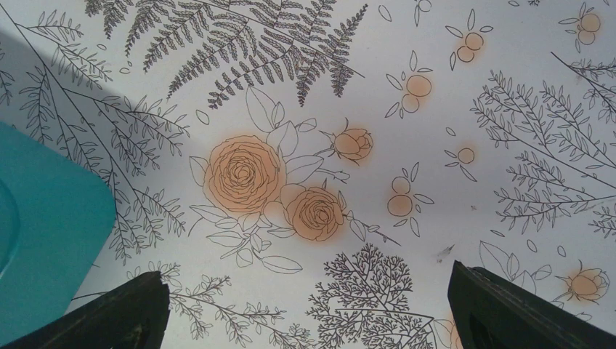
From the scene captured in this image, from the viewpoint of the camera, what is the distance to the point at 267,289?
15.6 cm

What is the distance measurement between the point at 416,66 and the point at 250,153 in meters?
0.095

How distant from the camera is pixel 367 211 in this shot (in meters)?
0.158

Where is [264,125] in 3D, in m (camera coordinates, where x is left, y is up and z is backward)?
(0.023, 0.026, -0.157)

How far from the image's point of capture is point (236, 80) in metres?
0.158

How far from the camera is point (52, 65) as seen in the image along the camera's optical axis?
0.512 feet

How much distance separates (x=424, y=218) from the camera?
6.21 inches

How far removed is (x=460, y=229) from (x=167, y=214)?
0.148 meters

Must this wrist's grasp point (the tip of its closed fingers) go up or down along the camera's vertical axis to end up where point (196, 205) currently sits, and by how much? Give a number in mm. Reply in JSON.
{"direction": "up", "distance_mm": 20}

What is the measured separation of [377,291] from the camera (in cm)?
15.7

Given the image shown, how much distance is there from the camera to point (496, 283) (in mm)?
80

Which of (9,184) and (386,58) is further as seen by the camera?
(386,58)

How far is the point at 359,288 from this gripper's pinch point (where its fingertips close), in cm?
7.0

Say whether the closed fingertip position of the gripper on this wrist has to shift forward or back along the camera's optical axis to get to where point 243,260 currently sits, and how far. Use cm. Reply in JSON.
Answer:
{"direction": "forward", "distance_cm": 6.1}

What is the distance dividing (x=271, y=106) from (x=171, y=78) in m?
0.053

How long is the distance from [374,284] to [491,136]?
96 millimetres

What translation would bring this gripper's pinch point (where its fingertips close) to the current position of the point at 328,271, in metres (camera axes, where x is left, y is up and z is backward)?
(-0.008, -0.013, -0.062)

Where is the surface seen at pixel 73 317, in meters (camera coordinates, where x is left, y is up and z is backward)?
(0.050, -0.030, -0.066)

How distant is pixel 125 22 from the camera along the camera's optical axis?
0.157 metres

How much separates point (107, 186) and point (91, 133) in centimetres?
2.8

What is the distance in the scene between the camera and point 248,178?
0.157 metres

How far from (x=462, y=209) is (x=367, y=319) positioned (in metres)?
0.074

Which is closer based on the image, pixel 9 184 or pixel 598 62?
pixel 9 184

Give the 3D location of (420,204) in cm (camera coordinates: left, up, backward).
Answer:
(-5.6, -1.4, -15.8)
